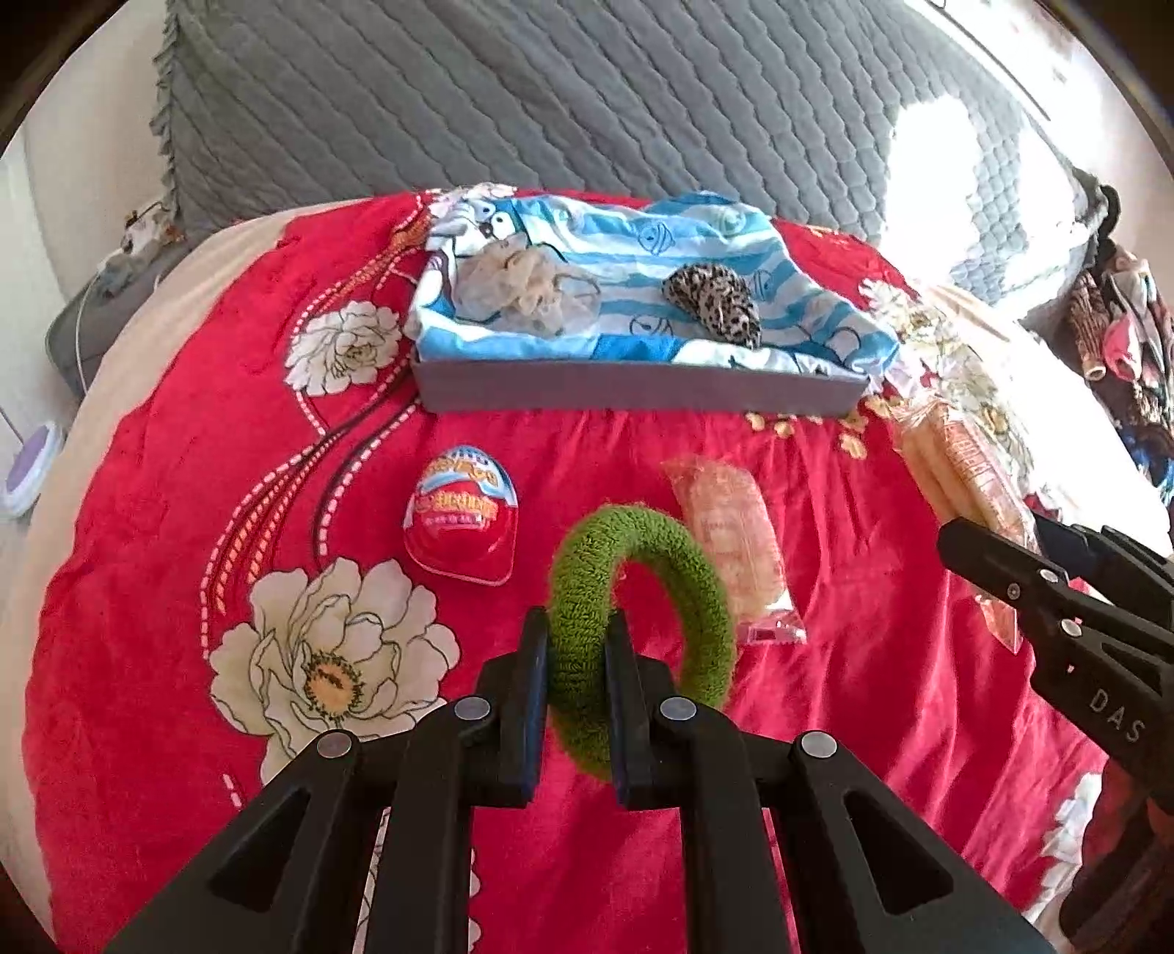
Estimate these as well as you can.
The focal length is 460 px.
Could you work out how the red egg-shaped packet at pixel (462, 508) must move to reach the green hair scrunchie at pixel (609, 538), in terms of the camera's left/right, up/down and forward/back? Measure in centimetres. Positive means right and down and forward. Answer in JSON.
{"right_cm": 5.9, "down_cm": 0.7, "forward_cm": -7.0}

Is the red egg-shaped packet less wide than 11cm? Answer in JSON.
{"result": true}

